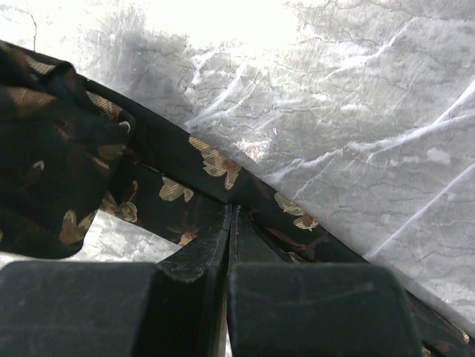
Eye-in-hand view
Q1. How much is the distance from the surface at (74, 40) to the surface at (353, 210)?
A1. 0.159 meters or so.

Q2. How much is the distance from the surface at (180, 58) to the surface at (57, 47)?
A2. 0.071 meters or so.

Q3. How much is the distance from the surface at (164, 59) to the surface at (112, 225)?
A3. 0.113 meters or so.

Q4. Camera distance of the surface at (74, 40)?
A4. It's 0.144 meters away.

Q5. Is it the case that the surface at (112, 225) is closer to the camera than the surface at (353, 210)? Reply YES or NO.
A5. NO

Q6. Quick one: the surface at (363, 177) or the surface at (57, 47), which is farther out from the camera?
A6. The surface at (57, 47) is more distant.

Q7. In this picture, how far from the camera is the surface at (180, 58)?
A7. I'd say 0.131 meters.

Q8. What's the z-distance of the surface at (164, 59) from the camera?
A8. It's 0.133 meters away.

